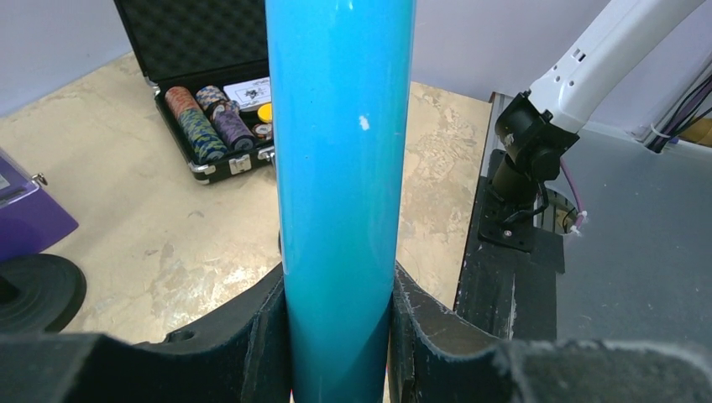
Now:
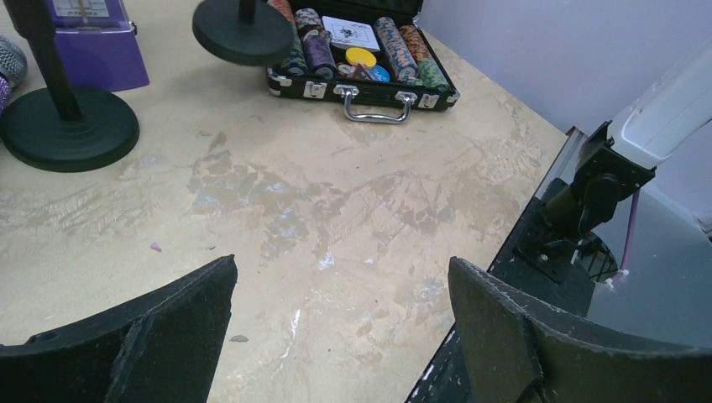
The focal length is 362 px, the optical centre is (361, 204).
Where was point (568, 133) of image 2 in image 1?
[490, 100]
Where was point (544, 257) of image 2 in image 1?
[507, 232]
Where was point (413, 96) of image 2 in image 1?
hidden
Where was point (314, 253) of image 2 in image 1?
hidden
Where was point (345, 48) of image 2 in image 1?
[256, 109]
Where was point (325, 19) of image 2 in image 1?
[227, 89]
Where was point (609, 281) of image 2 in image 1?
[574, 228]
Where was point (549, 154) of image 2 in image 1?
[480, 128]
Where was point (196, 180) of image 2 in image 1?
[157, 302]
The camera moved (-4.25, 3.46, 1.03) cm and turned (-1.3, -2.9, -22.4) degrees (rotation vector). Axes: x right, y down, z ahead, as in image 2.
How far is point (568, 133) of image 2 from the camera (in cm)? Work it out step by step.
Match in image 1: (490, 100)
Lens distortion: small
Corrected for the turn = (490, 100) rotated by (1.3, 2.9, 22.4) degrees = (544, 151)
Disparity in x = 544 - 568 = -24 px
Pixels from centre = 544 - 361 = 183 px
Depth = (focal length × move right - pixels from centre × move ahead) / disparity = (362 × (-4.25) - 183 × 1.03) / (-24) = (-1538.5 - 188.49) / (-24) = -1726.99 / (-24) = 72.0 cm
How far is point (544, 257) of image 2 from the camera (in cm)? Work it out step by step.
Match in image 1: (507, 232)
Lens distortion: small
Corrected for the turn = (507, 232) rotated by (1.3, 2.9, 22.4) degrees = (507, 282)
Disparity in x = 507 - 544 = -37 px
Pixels from centre = 507 - 361 = 146 px
Depth = (focal length × move right - pixels from centre × move ahead) / disparity = (362 × (-4.25) - 146 × 1.03) / (-37) = (-1538.5 - 150.38) / (-37) = -1688.88 / (-37) = 45.6 cm
